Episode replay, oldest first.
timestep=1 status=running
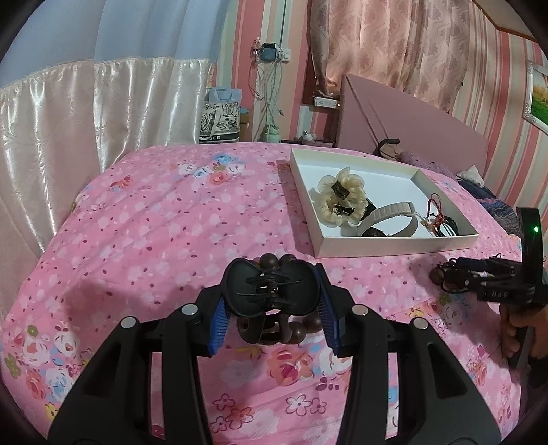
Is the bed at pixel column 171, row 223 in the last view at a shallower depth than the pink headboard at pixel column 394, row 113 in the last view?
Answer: yes
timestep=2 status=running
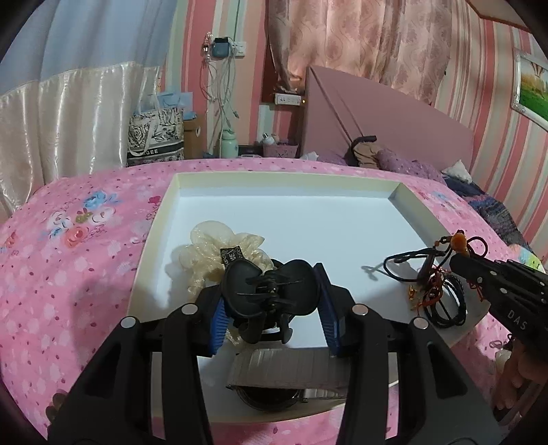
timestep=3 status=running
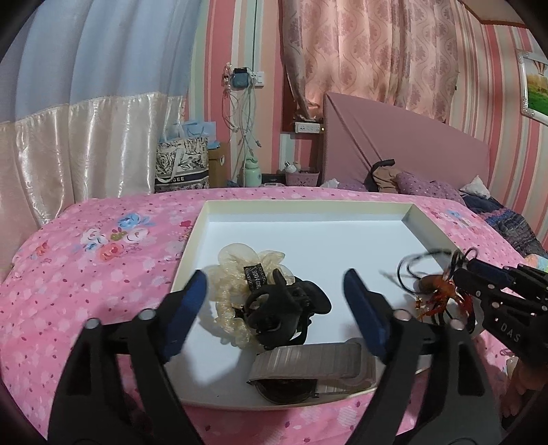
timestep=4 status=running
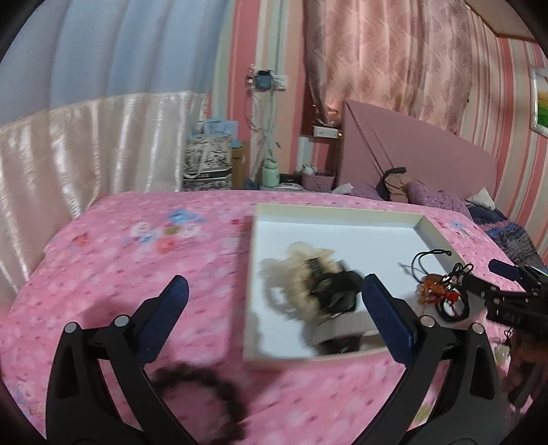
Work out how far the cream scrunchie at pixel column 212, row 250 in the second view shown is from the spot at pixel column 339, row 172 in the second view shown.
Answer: 27.0cm
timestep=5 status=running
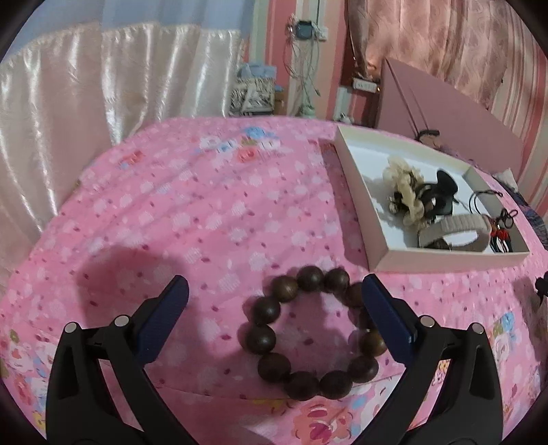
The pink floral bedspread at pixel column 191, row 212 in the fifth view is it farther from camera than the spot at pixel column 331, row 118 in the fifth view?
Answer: no
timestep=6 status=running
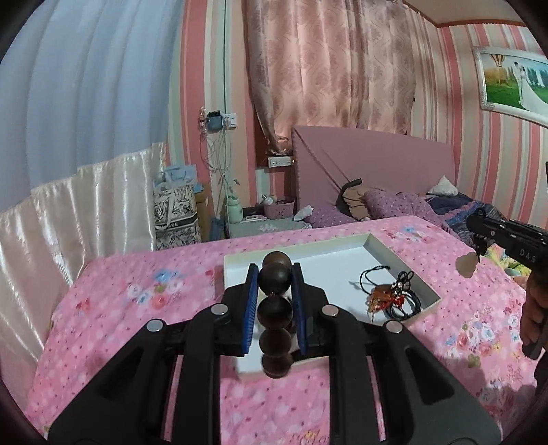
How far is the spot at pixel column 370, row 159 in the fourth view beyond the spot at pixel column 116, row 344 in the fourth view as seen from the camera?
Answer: 110.4cm
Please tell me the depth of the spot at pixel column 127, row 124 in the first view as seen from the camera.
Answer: 36.6cm
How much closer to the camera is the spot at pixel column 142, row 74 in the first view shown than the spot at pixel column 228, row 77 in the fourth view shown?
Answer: 62.8cm
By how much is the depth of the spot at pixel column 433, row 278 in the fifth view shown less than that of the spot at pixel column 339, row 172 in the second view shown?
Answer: 18.7cm
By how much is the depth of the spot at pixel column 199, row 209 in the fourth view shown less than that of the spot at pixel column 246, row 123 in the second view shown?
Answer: 74.3cm
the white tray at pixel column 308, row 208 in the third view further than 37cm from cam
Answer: no
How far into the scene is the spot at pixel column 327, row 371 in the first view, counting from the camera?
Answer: 13.0cm
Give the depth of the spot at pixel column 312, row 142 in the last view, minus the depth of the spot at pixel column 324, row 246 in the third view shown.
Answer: 100.3cm
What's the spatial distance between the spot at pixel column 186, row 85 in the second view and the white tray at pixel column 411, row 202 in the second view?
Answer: 115.3cm
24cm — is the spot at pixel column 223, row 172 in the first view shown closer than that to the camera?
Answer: no
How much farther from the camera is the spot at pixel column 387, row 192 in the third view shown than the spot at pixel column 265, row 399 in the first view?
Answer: 91.1cm
